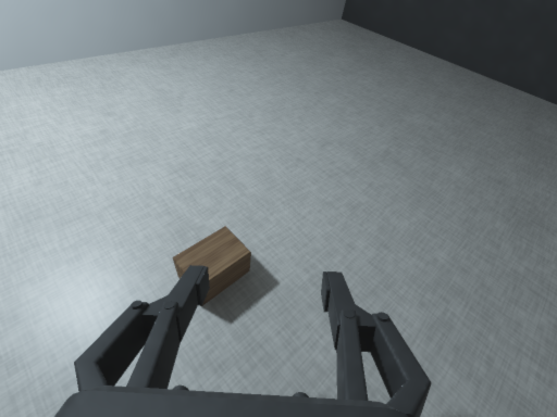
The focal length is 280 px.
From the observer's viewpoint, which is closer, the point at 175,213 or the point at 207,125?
the point at 175,213

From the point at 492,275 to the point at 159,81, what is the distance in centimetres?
58.9

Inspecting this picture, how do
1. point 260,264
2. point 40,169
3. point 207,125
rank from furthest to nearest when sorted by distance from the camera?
point 207,125 > point 40,169 > point 260,264

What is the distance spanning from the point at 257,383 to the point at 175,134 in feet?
1.129

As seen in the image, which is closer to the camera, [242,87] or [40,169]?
[40,169]

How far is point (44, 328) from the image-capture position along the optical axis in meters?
0.220

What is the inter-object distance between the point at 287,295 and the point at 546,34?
0.871 metres

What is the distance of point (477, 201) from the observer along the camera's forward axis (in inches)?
15.51

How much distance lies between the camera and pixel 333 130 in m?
0.472

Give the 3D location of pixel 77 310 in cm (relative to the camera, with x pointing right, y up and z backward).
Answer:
(-16.9, -8.6, -23.2)

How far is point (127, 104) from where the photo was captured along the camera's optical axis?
17.59 inches

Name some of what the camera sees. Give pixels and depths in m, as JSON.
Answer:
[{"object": "block", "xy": [219, 260], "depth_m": 0.239}]

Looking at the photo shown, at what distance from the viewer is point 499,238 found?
13.80 inches

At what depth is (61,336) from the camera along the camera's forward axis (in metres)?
0.218

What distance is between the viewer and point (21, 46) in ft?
1.529

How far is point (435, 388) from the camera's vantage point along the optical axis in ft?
0.744

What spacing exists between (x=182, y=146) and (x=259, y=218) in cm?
16.9

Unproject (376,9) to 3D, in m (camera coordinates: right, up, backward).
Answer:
(0.312, 0.632, -0.874)
